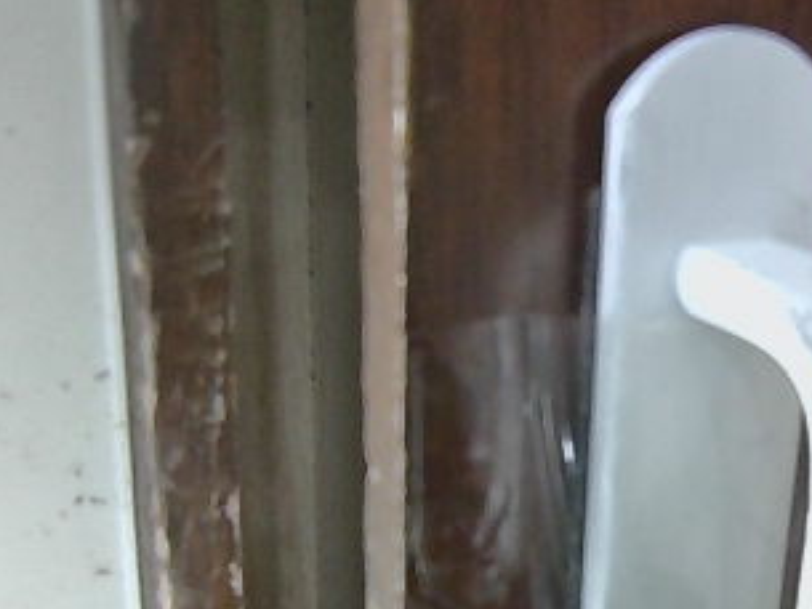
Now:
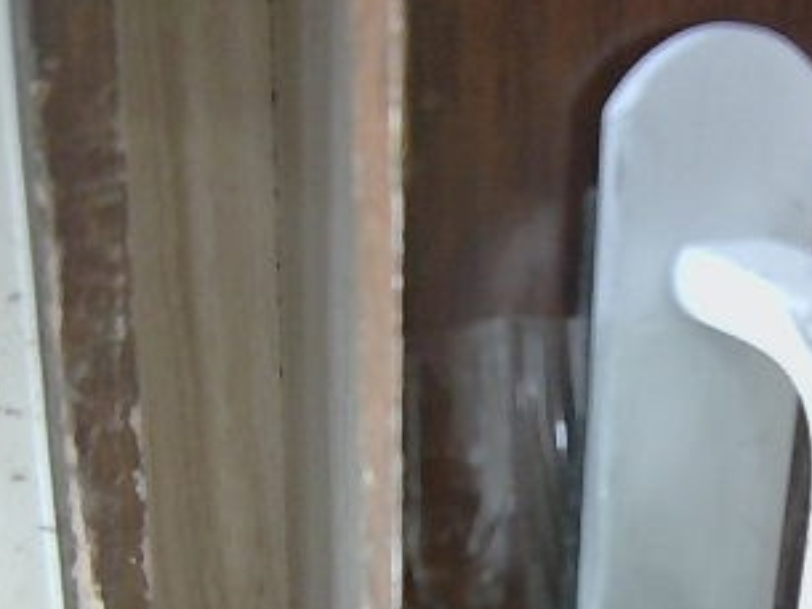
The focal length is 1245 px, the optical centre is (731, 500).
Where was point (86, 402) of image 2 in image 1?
[180, 492]
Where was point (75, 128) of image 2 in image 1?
[175, 190]
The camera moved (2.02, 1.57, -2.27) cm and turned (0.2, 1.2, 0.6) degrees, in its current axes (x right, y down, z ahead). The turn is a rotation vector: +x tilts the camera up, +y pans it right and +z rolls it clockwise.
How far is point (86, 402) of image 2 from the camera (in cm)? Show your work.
Match in image 1: (180, 492)
Lens distortion: small
Corrected for the turn = (180, 492) rotated by (-0.2, -1.2, -0.6) degrees = (148, 502)
Disparity in y = 502 − 402 = 100 px
Pixels from centre = 502 − 500 = 2 px
Depth = (focal length × move down − pixels from centre × move ahead) / disparity = (1245 × 1.57 − 2 × (-2.27)) / 100 = (1954.65 − (-4.54)) / 100 = 1959.19 / 100 = 19.6 cm
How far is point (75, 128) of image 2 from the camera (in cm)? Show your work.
Match in image 1: (175, 190)
Lens distortion: small
Corrected for the turn = (175, 190) rotated by (-0.2, -1.2, -0.6) degrees = (141, 198)
Disparity in y = 198 − 128 = 70 px
Pixels from centre = 198 − 500 = -302 px
Depth = (focal length × move down − pixels from centre × move ahead) / disparity = (1245 × 1.57 − (-302) × (-2.27)) / 70 = (1954.65 − 685.54) / 70 = 1269.11 / 70 = 18.1 cm
